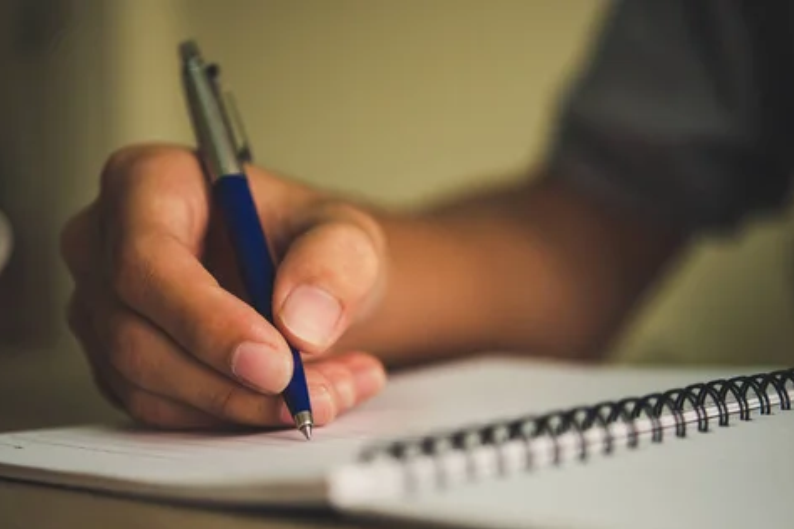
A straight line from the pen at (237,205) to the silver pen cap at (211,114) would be 1.7 inches long.
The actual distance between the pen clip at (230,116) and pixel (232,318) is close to 4.0 inches.
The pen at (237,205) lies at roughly 18.1 inches from the camera.
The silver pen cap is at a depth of 19.1 inches.
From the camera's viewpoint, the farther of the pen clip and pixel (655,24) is pixel (655,24).
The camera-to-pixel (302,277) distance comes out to 16.9 inches.
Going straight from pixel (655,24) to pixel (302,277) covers 14.3 inches.
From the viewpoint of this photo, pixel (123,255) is 17.5 inches away.
